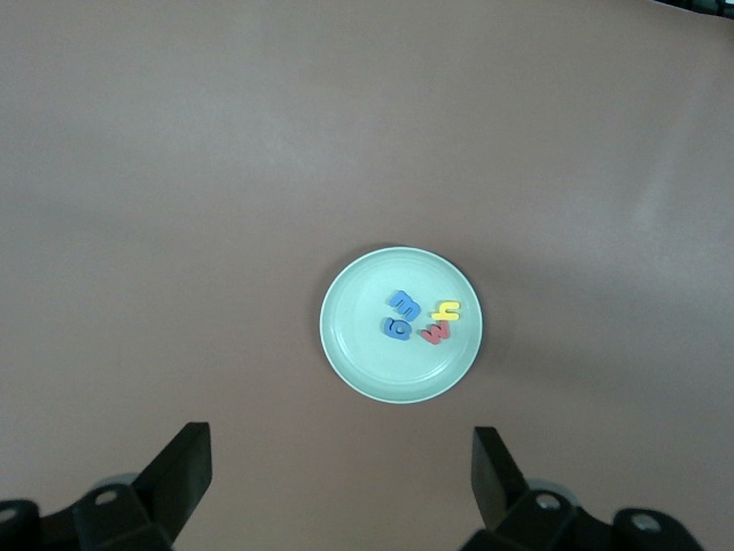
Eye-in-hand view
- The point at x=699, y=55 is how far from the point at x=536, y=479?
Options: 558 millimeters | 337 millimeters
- 558 millimeters
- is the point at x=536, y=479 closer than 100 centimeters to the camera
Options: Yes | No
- Yes
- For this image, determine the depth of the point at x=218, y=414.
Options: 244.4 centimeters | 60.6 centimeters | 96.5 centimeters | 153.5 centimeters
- 60.6 centimeters
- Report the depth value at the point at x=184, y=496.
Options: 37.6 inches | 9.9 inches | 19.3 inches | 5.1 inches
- 5.1 inches
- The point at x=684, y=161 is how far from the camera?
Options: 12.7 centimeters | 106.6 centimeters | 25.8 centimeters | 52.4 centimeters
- 52.4 centimeters
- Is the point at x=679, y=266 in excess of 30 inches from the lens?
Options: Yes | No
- No
